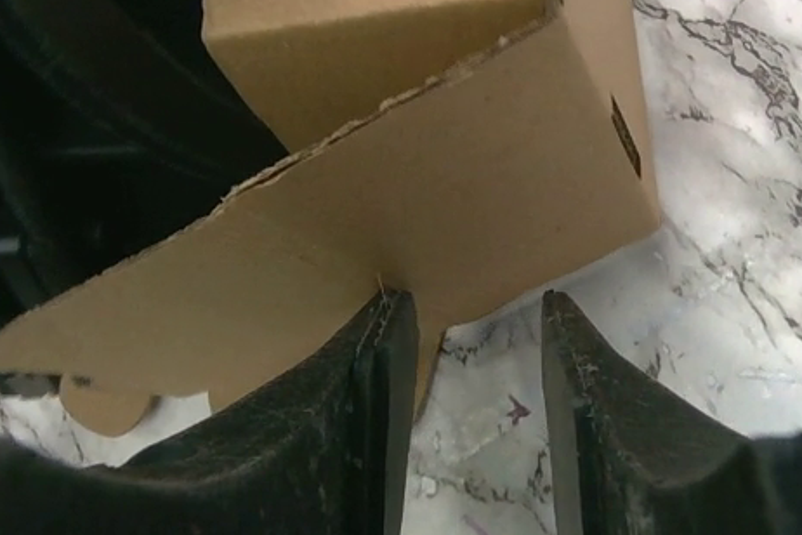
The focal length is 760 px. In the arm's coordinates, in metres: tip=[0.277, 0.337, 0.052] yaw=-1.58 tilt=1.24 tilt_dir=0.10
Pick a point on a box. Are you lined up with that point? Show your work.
Box: pixel (419, 33)
Going straight down, the gripper lands at: (530, 340)
Offset right in the picture ≈ 0.013 m (measured parallel to the ground, though from here the point appears left of the landing spot)
Offset up in the picture ≈ 0.023 m
Picture right, in the arm's axes = (cos(yaw), sin(yaw)) = (cos(-1.58), sin(-1.58)) = (-0.009, -1.000)
Picture up, in the arm's axes = (-sin(yaw), cos(yaw)) = (1.000, -0.009)
Move = offset right · picture right + offset up · picture up = 0.013 · (-0.009, -1.000) + 0.023 · (1.000, -0.009) = (0.023, -0.013) m
Goal = tip + move = (0.277, 0.337) + (0.023, -0.013) = (0.300, 0.324) m
Distance to move = √(0.023² + (-0.013)²) = 0.026 m
Lined up (within 0.02 m)? 0.026 ≥ 0.02, so no
